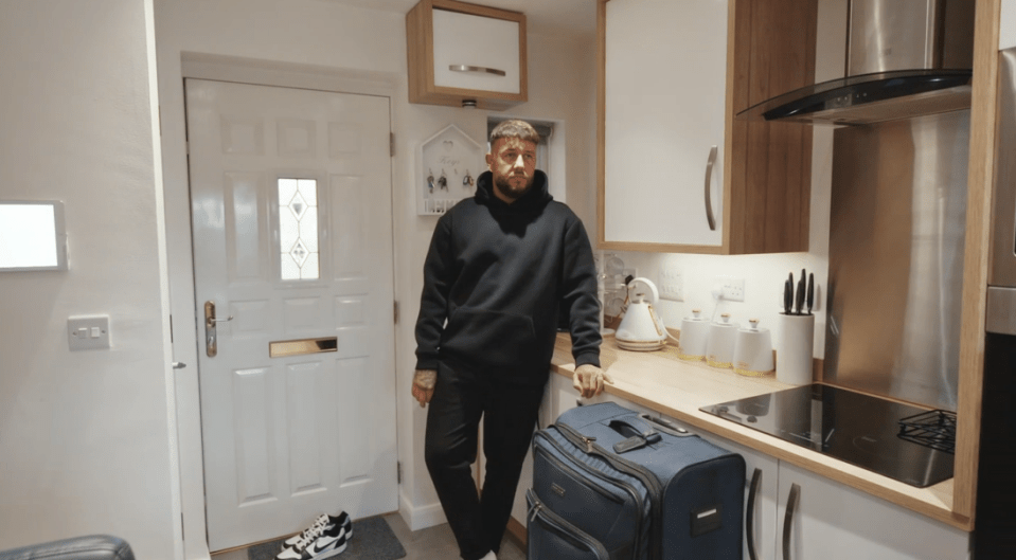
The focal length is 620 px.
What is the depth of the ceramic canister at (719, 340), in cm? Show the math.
Opposite edges: (725, 313), (718, 367)
Physical size ≈ 18.9 cm
Apparent size = sqrt((725 - 718)^2 + (367 - 313)^2) = 54 px
Depth = focal length * physical size / apparent size = 620 * 18.9 / 54 = 217.0 cm
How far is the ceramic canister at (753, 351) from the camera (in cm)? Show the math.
Opposite edges: (753, 318), (753, 376)
Physical size ≈ 18.6 cm
Apparent size = 376 - 318 = 58 px
Depth = focal length * physical size / apparent size = 620 * 18.6 / 58 = 198.8 cm
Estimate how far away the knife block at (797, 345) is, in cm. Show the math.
Opposite edges: (795, 314), (794, 385)
Physical size ≈ 22.0 cm
Apparent size = sqrt((795 - 794)^2 + (385 - 314)^2) = 71 px
Depth = focal length * physical size / apparent size = 620 * 22.0 / 71 = 192.1 cm
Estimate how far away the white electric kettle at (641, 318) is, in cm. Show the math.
Opposite edges: (641, 277), (641, 351)
Physical size ≈ 29.1 cm
Apparent size = 351 - 277 = 74 px
Depth = focal length * physical size / apparent size = 620 * 29.1 / 74 = 243.8 cm
